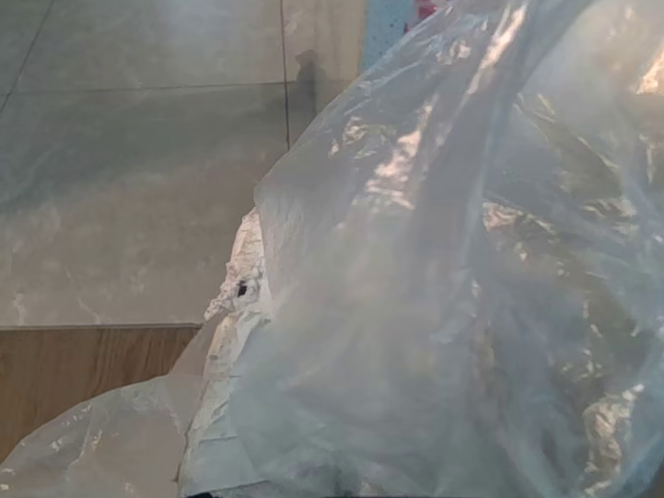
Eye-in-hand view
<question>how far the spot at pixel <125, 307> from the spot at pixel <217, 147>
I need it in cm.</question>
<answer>I get 40.1cm.</answer>
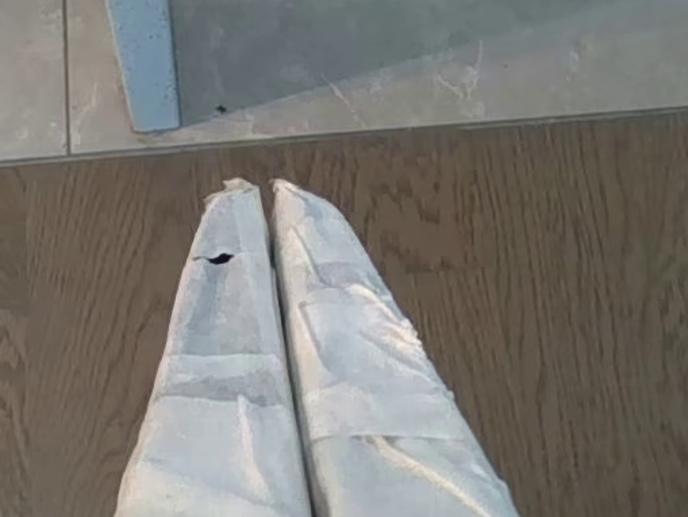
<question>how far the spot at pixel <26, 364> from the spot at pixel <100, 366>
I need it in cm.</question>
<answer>I get 6.1cm.</answer>
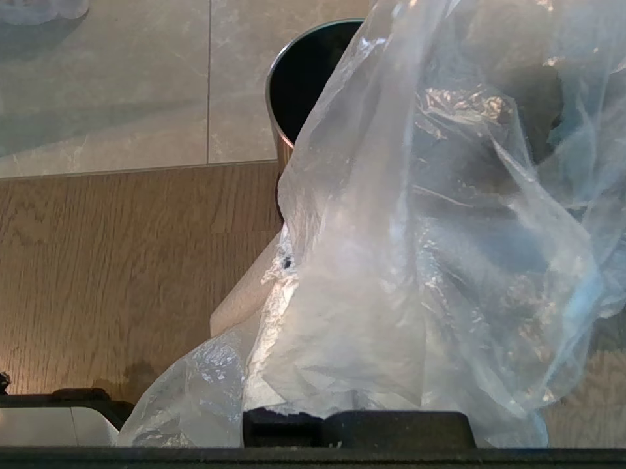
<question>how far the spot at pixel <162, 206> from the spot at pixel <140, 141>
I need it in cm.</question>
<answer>I get 14.5cm.</answer>
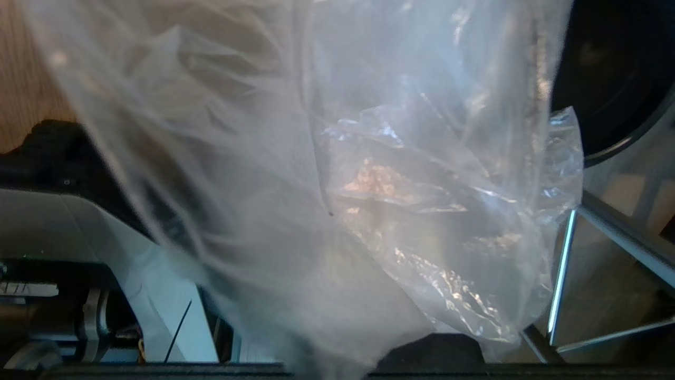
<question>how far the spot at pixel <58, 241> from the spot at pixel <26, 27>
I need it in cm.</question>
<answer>I get 35.1cm.</answer>
